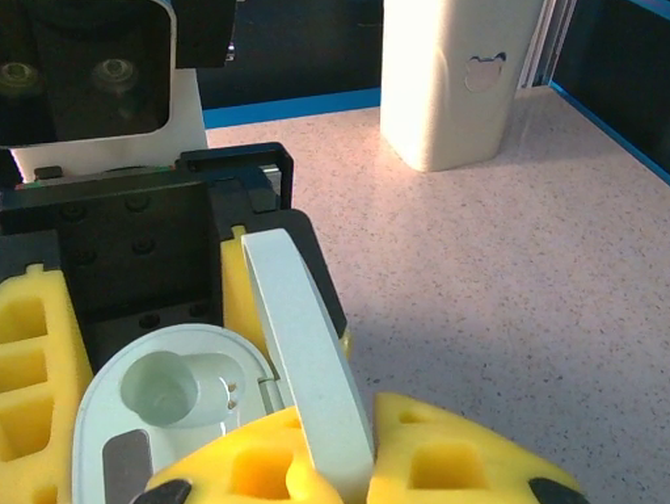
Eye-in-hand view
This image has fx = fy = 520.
Is the spot at (319, 286) farther from the camera than the raised lid at (310, 360)? (Y/N)
Y
Distance from camera to the spot at (123, 28) minus distance to the spot at (441, 437): what is it?
About 2.4 cm
Now find how far the spot at (207, 402) is from the raised lid at (310, 360).
About 4.4 cm
What depth does the camera see the spot at (131, 356) at?
About 11.0 cm
Distance of the spot at (572, 152) from the lens?
About 61.5 cm
